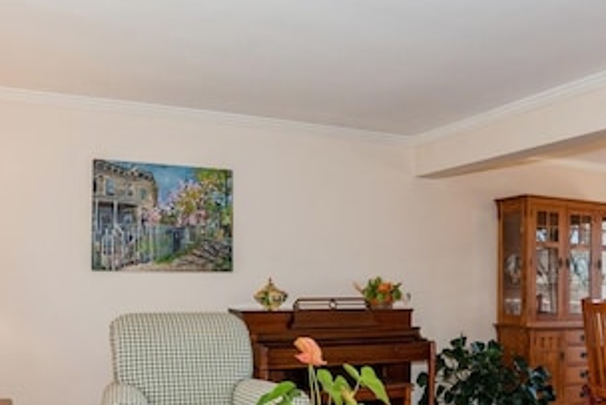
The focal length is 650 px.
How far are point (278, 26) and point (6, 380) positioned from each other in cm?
273

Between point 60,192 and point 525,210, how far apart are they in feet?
12.2

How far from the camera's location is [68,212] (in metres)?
4.26

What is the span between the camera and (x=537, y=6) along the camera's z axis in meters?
3.01

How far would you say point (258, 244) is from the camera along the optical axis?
4.80 m

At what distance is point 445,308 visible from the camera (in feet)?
18.1

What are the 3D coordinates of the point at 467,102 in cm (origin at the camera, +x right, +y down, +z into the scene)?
(108, -64, 447)

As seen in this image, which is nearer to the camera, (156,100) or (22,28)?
(22,28)

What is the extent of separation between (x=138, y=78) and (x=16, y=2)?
107 centimetres

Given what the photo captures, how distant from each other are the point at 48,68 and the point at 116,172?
0.85 m

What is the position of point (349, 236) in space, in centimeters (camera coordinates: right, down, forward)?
(36, 28, 516)

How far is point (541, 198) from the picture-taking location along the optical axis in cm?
567

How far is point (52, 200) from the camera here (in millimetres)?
4223

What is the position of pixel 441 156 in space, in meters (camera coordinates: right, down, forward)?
(1.07, -0.33, 5.17)

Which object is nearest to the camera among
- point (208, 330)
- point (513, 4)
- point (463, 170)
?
point (513, 4)

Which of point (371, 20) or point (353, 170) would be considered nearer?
point (371, 20)

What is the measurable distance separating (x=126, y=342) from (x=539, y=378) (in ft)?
10.8

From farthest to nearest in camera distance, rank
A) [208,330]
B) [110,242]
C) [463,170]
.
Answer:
[463,170], [110,242], [208,330]

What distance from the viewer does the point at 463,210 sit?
573cm

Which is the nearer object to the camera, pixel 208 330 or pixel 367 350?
pixel 208 330

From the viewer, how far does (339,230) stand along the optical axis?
5126 millimetres

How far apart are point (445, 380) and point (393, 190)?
1595mm

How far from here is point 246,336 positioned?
3.65 metres
